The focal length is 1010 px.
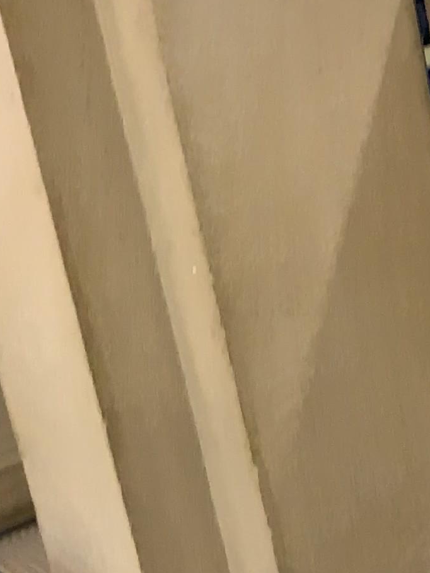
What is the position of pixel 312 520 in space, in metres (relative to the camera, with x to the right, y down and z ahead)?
(0.18, 0.43, 1.85)

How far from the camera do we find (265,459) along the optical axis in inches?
70.2

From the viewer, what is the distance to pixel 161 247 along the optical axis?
182 cm

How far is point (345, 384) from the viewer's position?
6.16 feet

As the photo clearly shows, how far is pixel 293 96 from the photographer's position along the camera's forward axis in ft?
5.93

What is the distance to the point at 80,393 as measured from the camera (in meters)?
1.83

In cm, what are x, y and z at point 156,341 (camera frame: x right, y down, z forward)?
(-11, 10, 187)

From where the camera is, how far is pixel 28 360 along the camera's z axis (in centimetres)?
203

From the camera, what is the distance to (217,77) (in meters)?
1.72

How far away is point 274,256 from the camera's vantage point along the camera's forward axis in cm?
179

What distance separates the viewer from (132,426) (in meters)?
1.84

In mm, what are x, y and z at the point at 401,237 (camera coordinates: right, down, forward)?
(351, -91, 1944)
